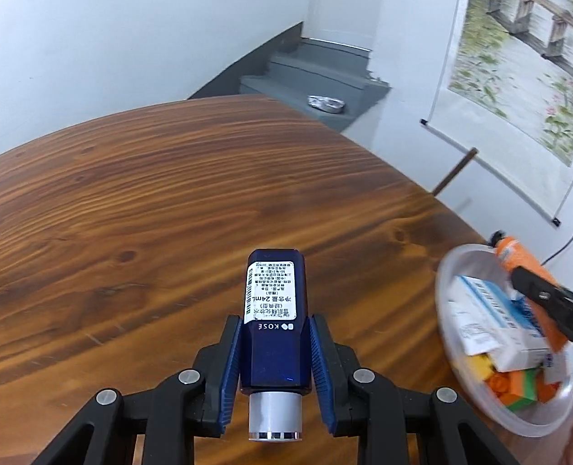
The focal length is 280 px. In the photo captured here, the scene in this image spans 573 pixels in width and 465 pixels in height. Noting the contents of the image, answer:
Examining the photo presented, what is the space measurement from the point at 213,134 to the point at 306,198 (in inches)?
9.38

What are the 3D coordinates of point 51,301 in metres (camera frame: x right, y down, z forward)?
(-0.207, 0.058, 0.177)

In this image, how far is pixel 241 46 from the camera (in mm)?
1575

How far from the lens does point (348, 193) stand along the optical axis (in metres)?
0.368

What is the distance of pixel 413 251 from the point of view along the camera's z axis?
0.974ft

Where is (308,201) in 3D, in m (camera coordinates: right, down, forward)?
(0.027, -0.038, 0.338)

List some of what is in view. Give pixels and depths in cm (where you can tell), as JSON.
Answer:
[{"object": "scroll painting", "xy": [527, 49]}, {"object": "orange tube", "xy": [518, 251]}, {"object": "dark blue bottle", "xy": [275, 312], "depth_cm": 11.0}, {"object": "wooden table", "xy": [73, 244], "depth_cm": 23.1}, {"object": "bowl", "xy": [446, 276], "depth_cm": 22.4}]

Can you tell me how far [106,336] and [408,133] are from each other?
145.9 cm

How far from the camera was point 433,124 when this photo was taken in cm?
112.6

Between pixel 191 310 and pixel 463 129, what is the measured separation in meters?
1.283

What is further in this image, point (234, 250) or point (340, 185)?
point (340, 185)

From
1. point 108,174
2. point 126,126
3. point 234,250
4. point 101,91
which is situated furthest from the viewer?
point 101,91

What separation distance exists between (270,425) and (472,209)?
1315 millimetres

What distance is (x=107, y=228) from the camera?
0.837ft

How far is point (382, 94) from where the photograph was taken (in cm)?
128.1

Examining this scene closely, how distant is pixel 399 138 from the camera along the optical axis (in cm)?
132.5

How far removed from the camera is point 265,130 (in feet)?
1.653

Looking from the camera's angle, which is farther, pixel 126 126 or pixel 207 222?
pixel 126 126
